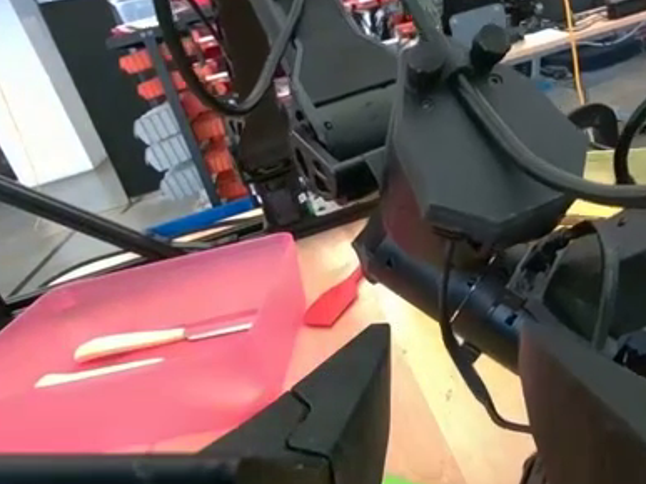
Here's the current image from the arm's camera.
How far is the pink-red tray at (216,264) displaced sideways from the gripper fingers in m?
left: 0.185 m
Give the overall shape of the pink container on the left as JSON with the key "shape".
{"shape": "rectangular"}
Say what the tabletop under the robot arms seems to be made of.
The tabletop seems to be made of light-colored wood.
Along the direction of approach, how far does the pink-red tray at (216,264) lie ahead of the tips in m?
0.371 m
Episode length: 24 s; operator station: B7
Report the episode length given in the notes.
24 s
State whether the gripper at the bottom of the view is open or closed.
The gripper is open, with a wide gap between its jaws.
